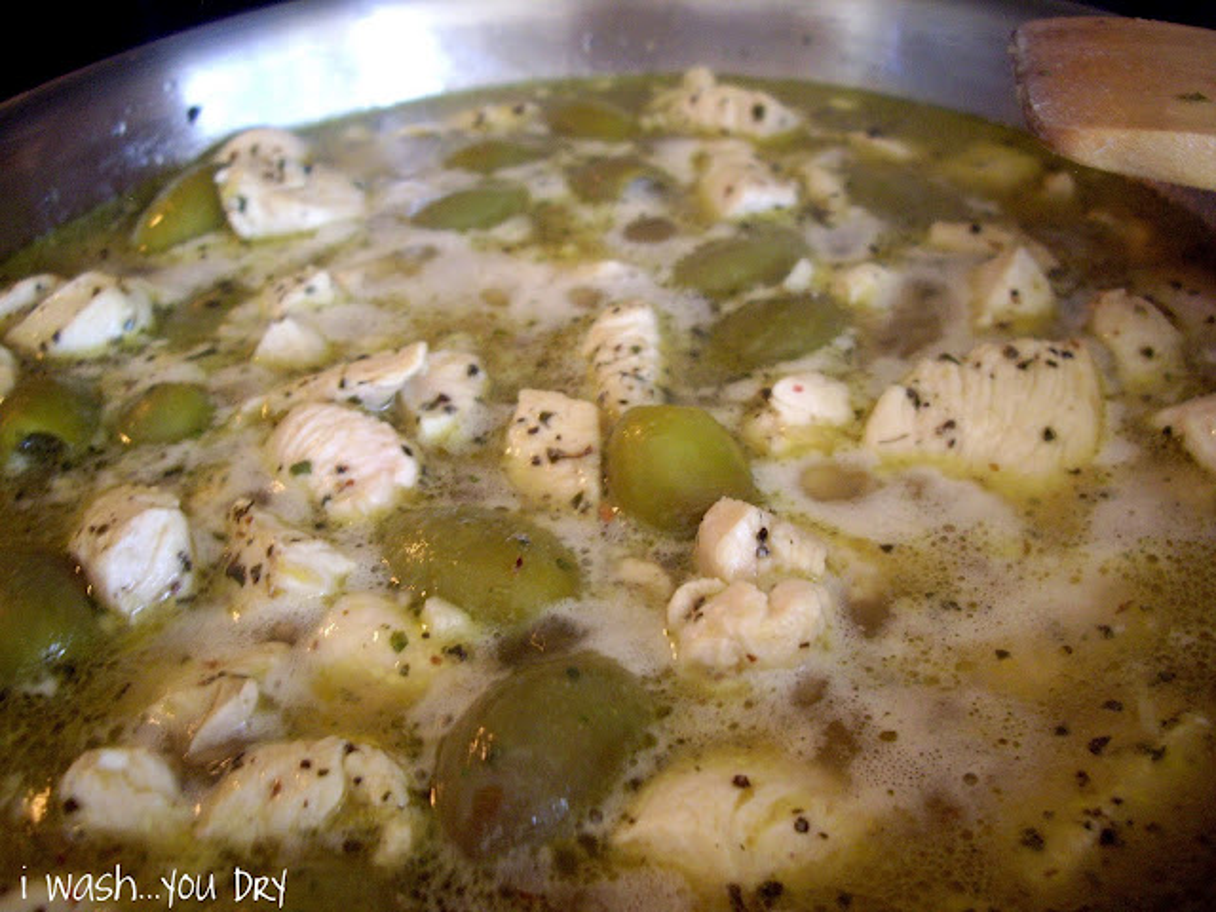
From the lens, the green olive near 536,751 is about 183 mm away.
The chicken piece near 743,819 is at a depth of 183 mm.
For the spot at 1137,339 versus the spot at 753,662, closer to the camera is the spot at 753,662.
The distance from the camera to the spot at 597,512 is 220 mm.
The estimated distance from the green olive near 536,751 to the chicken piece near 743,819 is 25 mm.
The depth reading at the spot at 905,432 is 227 mm.
